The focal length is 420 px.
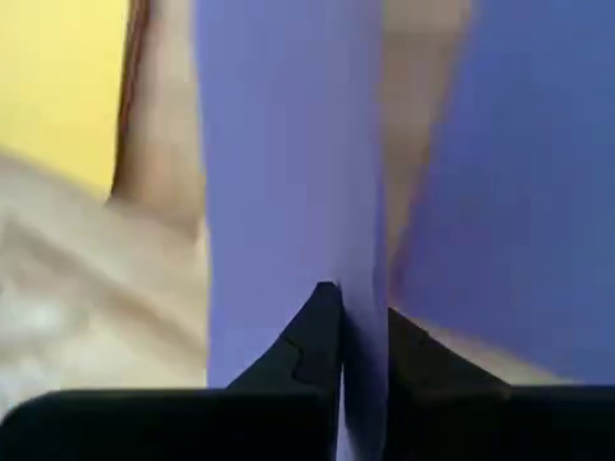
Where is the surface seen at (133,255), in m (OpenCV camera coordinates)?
(-0.140, 0.020, 0.334)

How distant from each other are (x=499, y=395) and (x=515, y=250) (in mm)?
164

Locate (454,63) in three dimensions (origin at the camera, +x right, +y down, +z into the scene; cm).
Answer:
(6.8, -7.7, 19.1)

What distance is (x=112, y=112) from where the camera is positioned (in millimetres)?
310

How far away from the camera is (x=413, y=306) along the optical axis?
0.682 ft

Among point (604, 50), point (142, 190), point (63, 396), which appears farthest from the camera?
point (142, 190)

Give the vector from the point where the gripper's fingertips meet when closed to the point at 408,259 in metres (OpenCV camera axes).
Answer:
(0.040, -0.005, 0.099)

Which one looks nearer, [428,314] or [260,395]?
[260,395]

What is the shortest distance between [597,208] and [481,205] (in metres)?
0.044

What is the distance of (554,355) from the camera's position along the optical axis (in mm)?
179

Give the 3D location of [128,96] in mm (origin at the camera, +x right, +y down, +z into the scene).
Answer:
(-132, -99, 306)

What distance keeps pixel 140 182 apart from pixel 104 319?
0.136 metres

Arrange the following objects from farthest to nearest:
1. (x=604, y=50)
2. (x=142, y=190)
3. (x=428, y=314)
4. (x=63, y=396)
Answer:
(x=142, y=190) → (x=428, y=314) → (x=604, y=50) → (x=63, y=396)

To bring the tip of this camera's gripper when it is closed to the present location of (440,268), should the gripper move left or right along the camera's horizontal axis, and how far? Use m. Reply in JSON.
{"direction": "right", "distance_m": 0.054}

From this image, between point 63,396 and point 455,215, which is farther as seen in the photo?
point 455,215

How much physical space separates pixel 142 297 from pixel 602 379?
0.993 ft

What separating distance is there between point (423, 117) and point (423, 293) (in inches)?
3.39

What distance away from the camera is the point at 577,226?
171 mm

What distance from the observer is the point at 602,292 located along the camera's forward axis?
0.168 m

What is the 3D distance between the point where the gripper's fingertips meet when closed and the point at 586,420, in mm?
75

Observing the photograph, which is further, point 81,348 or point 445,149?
point 81,348

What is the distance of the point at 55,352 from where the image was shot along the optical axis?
0.414m

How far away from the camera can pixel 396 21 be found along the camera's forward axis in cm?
20.3

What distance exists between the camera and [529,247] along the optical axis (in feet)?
0.592

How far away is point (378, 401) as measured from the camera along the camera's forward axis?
7.2 cm

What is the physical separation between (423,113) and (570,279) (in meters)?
0.098

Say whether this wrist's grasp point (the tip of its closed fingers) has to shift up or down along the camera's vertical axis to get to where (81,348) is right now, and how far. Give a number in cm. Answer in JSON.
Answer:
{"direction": "down", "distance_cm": 9.3}
